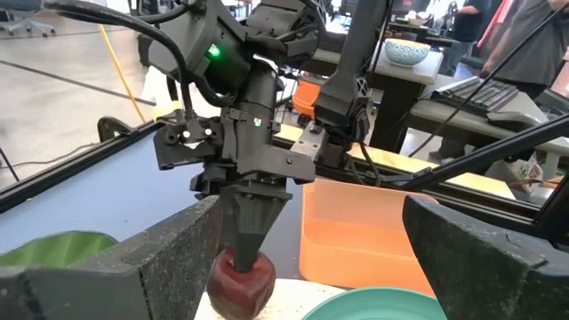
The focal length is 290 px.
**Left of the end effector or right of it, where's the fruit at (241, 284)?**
Left.

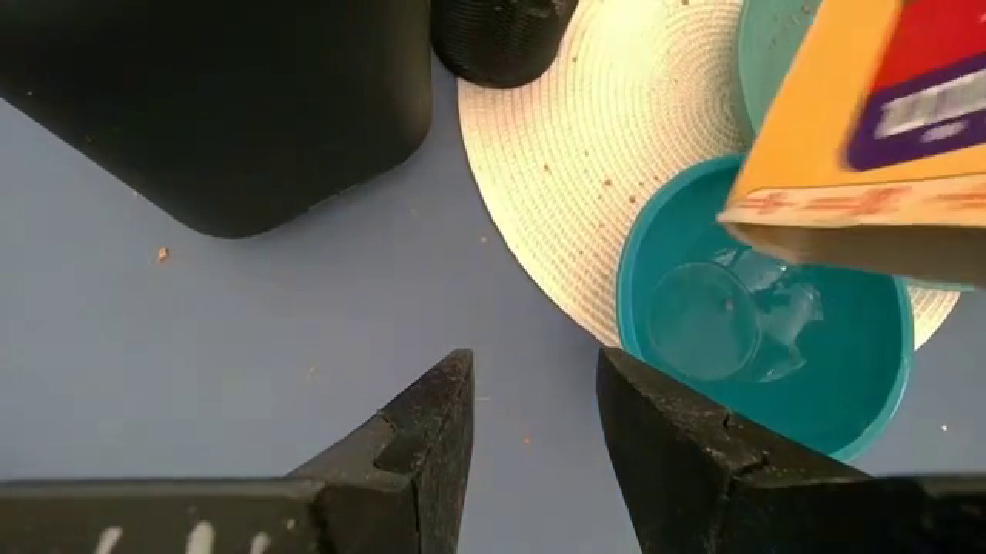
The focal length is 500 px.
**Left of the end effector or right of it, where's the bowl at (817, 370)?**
Right.

